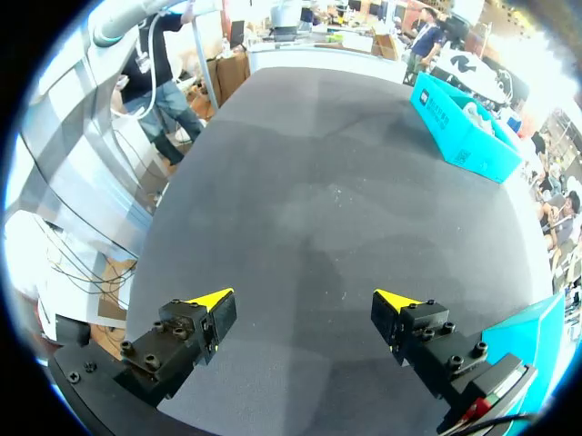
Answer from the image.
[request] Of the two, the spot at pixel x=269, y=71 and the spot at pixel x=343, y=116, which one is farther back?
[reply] spot at pixel x=269, y=71
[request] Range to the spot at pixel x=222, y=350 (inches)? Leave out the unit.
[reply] 7.9
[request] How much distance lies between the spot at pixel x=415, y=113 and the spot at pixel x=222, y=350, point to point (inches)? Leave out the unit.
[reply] 31.5
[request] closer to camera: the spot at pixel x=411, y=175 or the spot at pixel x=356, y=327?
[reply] spot at pixel x=356, y=327
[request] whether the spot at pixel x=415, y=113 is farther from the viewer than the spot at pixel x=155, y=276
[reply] Yes
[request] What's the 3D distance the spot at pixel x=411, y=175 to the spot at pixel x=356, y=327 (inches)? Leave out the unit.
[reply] 12.3
